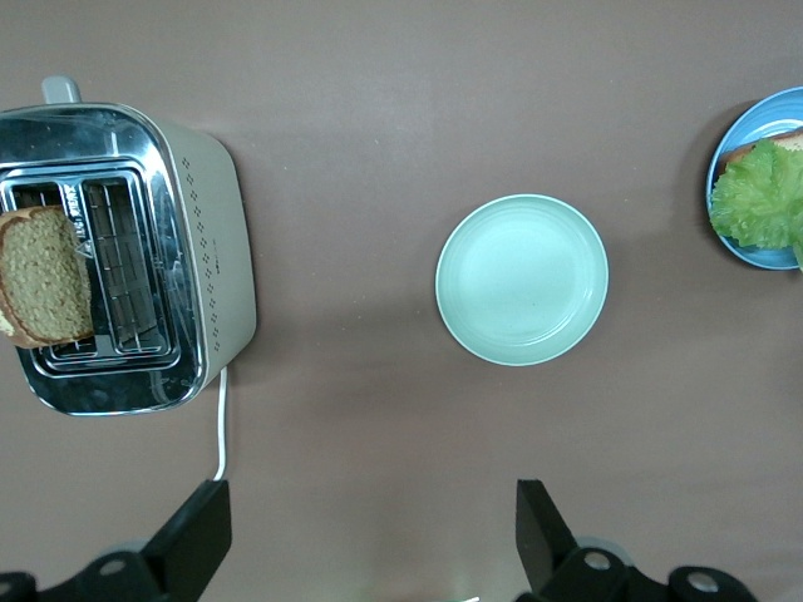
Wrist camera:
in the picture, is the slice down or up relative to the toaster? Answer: Down.
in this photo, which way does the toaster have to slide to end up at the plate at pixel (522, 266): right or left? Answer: Right.
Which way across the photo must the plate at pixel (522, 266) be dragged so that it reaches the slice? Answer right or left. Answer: Left.
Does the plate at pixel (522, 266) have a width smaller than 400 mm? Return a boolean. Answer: True
